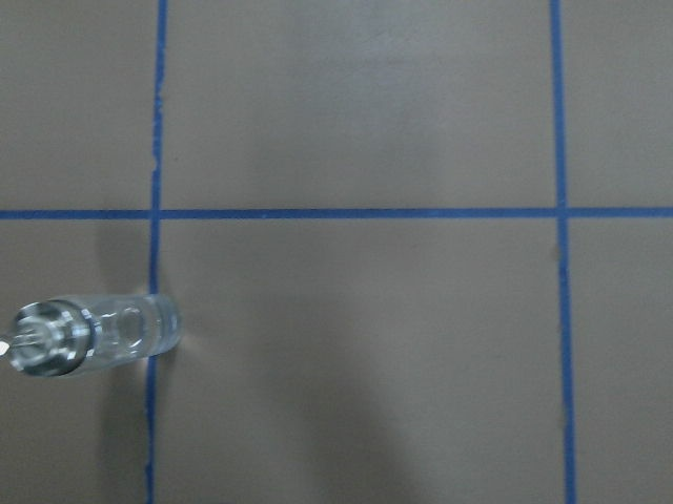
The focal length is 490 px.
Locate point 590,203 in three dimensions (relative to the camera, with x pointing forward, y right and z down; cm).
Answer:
(46.3, 24.1, -4.5)

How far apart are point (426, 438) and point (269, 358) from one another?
0.168 meters

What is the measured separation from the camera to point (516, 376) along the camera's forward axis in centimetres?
45.9

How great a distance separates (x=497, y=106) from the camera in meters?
0.475

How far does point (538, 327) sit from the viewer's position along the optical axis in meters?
0.460

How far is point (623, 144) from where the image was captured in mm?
464

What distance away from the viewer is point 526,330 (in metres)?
0.461

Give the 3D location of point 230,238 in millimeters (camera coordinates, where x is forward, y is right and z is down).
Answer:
(489, -108, -12)

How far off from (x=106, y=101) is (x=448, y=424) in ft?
1.560

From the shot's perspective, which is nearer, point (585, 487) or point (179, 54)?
point (585, 487)

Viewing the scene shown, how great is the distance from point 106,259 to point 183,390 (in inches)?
6.08

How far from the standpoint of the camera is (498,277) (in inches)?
18.34

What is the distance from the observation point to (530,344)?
1.509 feet

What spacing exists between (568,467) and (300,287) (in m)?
0.303

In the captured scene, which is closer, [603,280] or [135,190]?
[603,280]

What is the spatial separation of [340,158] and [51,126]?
308 mm

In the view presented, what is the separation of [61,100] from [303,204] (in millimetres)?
282

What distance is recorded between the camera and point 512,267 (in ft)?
1.527

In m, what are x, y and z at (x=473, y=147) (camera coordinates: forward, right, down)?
(0.475, 0.133, -0.101)

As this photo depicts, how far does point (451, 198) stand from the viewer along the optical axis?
1.554ft

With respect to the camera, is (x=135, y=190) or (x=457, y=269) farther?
(x=135, y=190)
